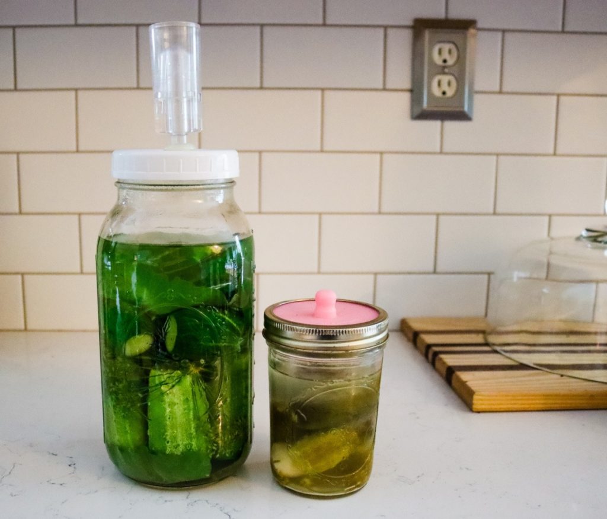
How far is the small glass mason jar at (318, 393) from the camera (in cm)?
55.4
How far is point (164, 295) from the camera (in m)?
0.56
